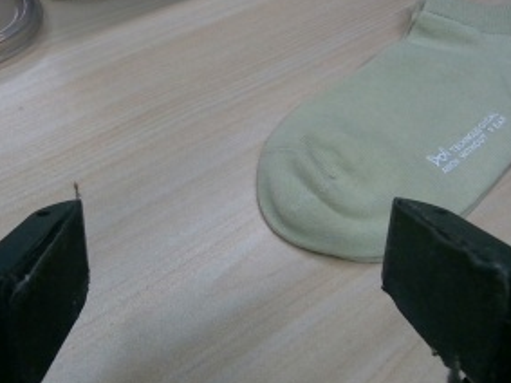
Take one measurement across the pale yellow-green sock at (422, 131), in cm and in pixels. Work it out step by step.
Actual span: about 8.2 cm
Opposite edges: (367, 65), (478, 198)
Apparent span = sqrt((478 - 367)^2 + (198 - 65)^2) = 173 px
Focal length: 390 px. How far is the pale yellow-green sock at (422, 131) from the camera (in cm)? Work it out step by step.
Distance from the camera = focal length * actual span / apparent span = 390 * 8.2 / 173 = 18.5 cm
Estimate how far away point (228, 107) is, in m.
0.181
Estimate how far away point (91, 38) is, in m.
0.204
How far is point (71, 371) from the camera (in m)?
0.122
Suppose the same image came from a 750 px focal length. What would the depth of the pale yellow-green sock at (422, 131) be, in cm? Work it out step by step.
Distance from the camera = focal length * actual span / apparent span = 750 * 8.2 / 173 = 35.5 cm
